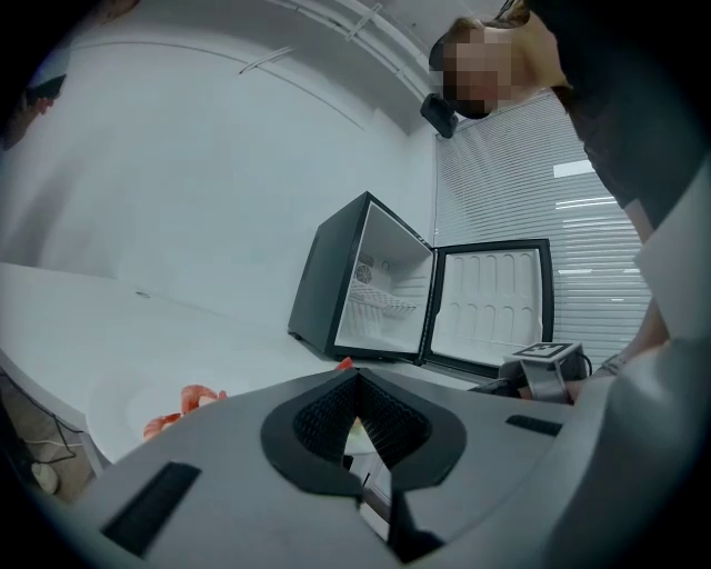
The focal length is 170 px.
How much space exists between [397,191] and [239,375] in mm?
1249

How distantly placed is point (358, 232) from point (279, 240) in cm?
38.2

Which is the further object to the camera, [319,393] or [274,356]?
[274,356]

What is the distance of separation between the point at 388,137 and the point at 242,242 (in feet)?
4.42

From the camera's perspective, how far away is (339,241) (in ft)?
1.61

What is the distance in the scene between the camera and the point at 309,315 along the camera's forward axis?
500 millimetres

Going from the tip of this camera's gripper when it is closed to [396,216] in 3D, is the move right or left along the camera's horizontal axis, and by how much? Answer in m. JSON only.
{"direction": "right", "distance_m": 0.132}

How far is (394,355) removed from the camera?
51.3 centimetres

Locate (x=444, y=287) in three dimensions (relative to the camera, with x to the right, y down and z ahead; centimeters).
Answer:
(34.1, 0.7, 58.7)

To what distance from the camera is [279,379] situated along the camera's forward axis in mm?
241

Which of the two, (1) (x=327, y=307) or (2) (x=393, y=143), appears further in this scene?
(2) (x=393, y=143)

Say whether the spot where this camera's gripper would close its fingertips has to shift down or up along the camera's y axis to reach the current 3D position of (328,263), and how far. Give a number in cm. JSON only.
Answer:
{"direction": "up", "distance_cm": 11.8}

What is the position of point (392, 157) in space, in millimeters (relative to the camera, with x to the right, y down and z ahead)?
(290, -972, 1075)

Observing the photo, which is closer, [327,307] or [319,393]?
[319,393]

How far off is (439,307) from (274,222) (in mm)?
730

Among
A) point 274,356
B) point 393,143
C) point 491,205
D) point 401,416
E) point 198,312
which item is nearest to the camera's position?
point 401,416

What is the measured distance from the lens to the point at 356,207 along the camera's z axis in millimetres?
478

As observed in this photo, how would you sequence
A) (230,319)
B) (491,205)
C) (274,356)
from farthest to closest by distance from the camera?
1. (491,205)
2. (230,319)
3. (274,356)

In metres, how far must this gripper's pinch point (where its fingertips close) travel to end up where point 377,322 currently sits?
0.66

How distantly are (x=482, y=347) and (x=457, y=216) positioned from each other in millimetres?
635

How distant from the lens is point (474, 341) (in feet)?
1.52

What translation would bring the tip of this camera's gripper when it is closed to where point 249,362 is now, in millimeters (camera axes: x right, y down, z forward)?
(-198, 87, 150)

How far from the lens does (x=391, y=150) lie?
1078 millimetres

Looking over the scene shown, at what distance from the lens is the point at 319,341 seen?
15.78 inches

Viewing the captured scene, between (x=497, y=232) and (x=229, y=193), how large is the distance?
3.647 feet

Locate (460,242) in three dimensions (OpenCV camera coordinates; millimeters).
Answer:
(493, -198, 693)

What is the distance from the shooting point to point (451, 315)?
1.794ft
